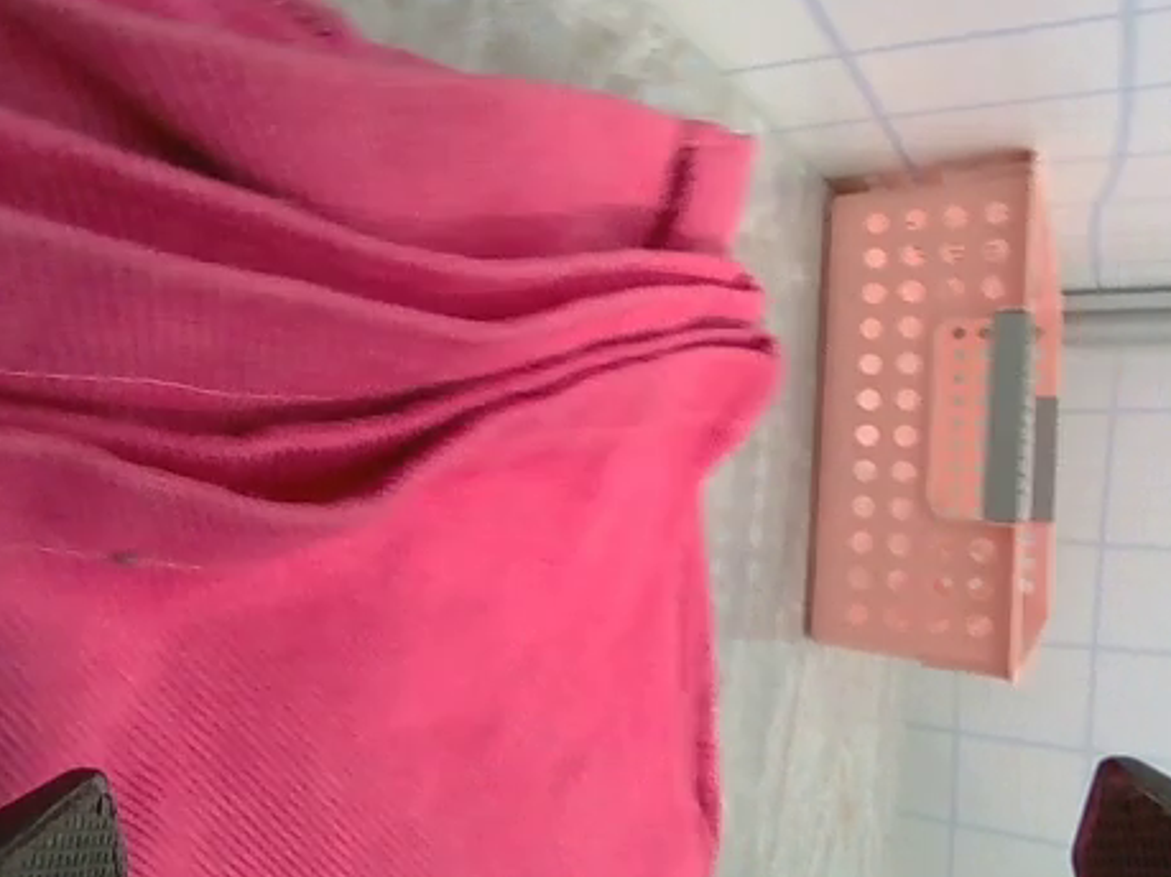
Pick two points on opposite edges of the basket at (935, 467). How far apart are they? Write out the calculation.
True span ≈ 19.8 cm
Edges: (926, 660), (951, 166)
Apparent span = √((951 − 926)² + (660 − 166)²) = 495 px
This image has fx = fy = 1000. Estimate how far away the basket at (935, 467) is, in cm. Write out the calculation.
Depth = focal length × true span / apparent span = 1000 × 19.8 / 495 = 40.0 cm
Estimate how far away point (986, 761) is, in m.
0.698
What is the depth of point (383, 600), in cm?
15.4
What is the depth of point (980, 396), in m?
0.384
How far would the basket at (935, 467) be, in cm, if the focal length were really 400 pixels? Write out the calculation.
Depth = focal length × true span / apparent span = 400 × 19.8 / 495 = 16.0 cm
